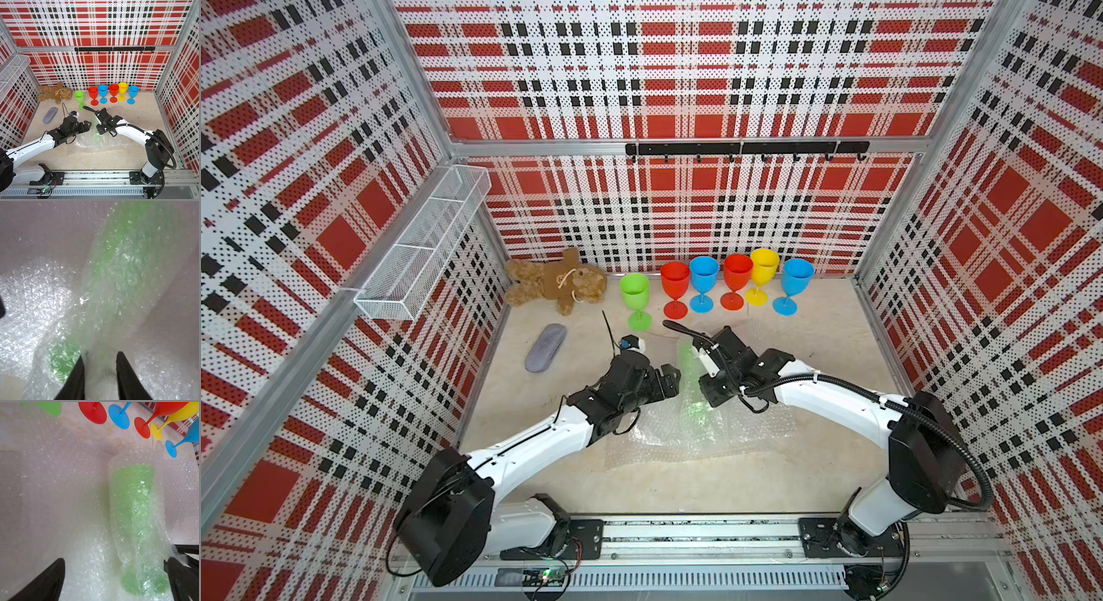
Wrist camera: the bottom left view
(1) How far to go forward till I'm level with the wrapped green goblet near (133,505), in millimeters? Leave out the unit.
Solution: 79
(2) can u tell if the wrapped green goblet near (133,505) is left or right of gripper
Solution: right
